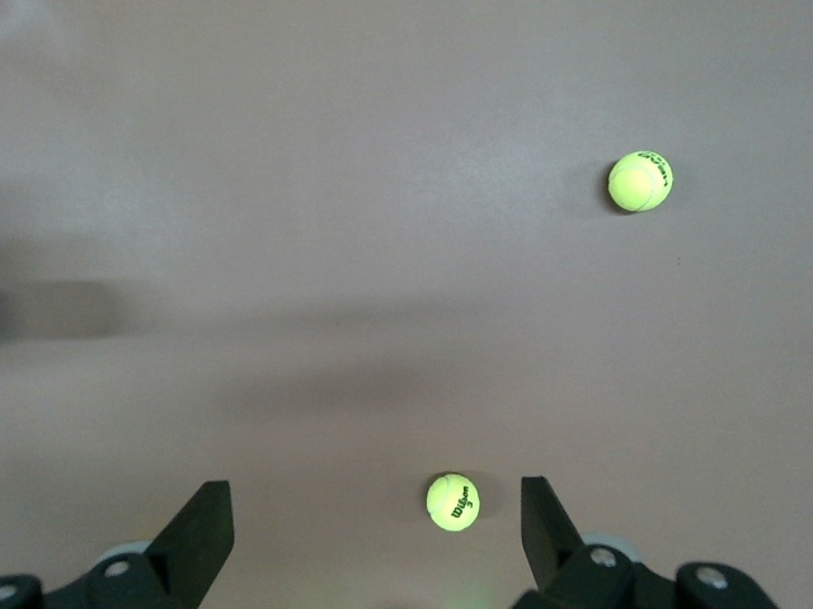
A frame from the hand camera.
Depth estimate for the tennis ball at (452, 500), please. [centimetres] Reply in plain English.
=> Seen from the camera, the tennis ball at (452, 500) lies at a depth of 61.7 centimetres.
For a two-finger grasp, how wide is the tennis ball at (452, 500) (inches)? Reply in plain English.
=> The estimated width of the tennis ball at (452, 500) is 2.6 inches.
